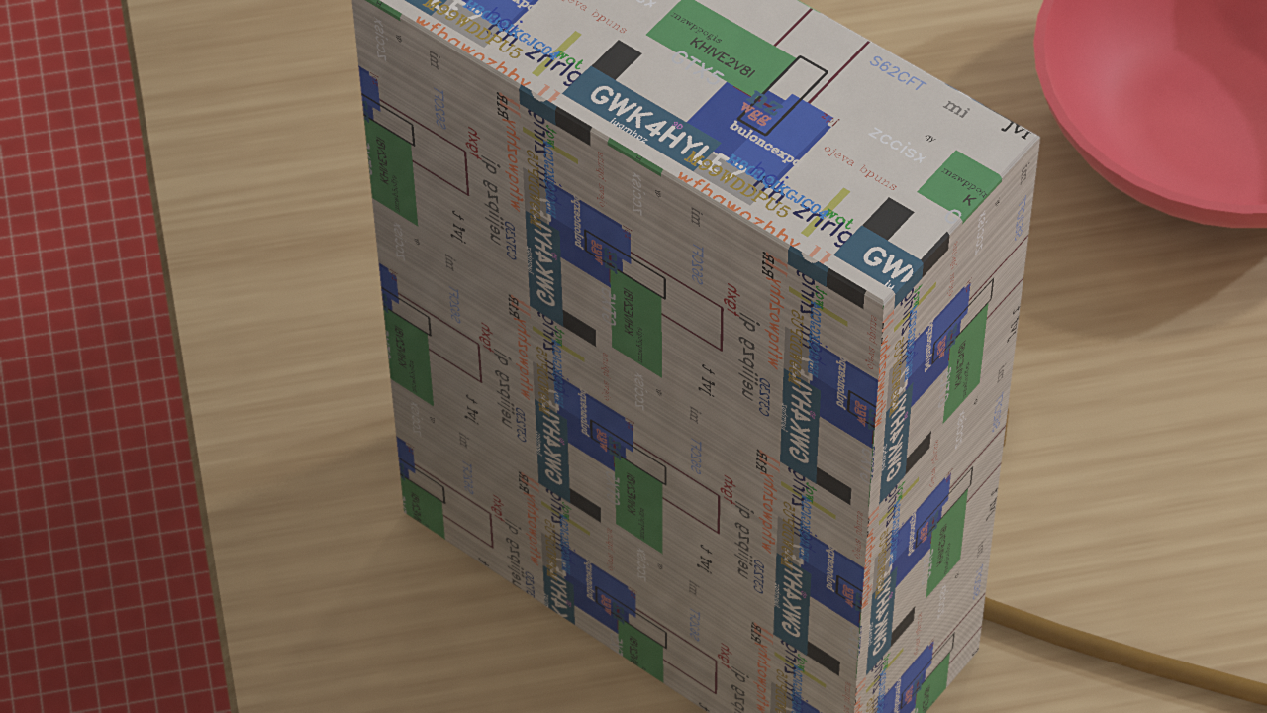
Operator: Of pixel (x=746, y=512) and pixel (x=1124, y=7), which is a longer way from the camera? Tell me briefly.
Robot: Ranking pixel (x=746, y=512) and pixel (x=1124, y=7) by depth, the farther comes out as pixel (x=1124, y=7).
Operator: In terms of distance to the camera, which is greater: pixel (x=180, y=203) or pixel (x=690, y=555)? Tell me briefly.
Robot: Of pixel (x=180, y=203) and pixel (x=690, y=555), the one farther from the camera is pixel (x=180, y=203).
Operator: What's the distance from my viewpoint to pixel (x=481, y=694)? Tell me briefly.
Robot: The camera is separated from pixel (x=481, y=694) by 1.015 metres.
